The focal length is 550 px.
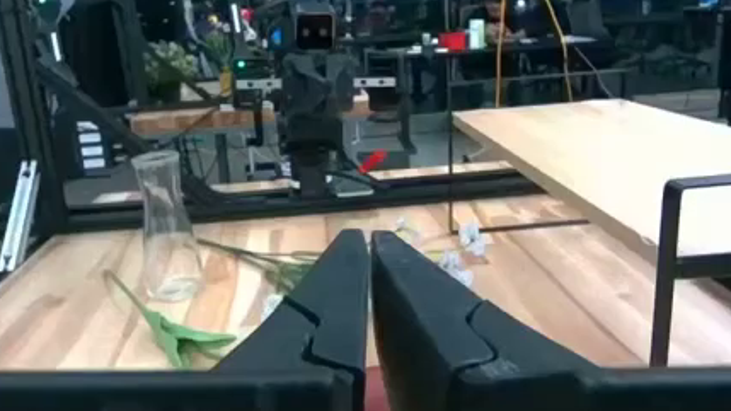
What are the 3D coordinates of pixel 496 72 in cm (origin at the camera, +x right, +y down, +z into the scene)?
(94.0, -96.3, 401.2)

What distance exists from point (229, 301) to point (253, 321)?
4.9 cm

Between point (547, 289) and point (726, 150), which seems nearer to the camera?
point (726, 150)

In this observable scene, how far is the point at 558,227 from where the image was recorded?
2.196 ft

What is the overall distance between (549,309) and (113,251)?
498mm

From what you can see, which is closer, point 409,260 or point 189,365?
point 409,260

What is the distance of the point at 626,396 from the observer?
0.121 feet

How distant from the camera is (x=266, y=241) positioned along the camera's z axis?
26.43 inches

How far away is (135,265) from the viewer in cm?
62.5

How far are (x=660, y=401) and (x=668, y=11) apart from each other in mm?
5203

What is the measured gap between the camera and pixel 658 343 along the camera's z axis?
0.893 ft

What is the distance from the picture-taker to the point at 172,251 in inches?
21.56

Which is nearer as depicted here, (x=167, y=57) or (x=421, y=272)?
(x=421, y=272)

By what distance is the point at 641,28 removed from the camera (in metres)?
4.460

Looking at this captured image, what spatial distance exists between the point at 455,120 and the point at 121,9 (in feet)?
5.008

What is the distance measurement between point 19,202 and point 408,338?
736 millimetres

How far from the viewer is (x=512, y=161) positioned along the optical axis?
0.446 meters

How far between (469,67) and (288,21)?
12.324 feet

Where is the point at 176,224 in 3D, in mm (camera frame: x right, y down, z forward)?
(-188, 18, 541)

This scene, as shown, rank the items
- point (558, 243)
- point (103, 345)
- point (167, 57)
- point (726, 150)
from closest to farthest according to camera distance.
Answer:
point (726, 150) < point (103, 345) < point (558, 243) < point (167, 57)

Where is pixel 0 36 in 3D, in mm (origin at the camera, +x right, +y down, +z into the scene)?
(-455, -209, 641)

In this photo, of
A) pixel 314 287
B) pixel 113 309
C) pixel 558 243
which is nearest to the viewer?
pixel 314 287

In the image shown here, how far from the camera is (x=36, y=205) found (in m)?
0.700
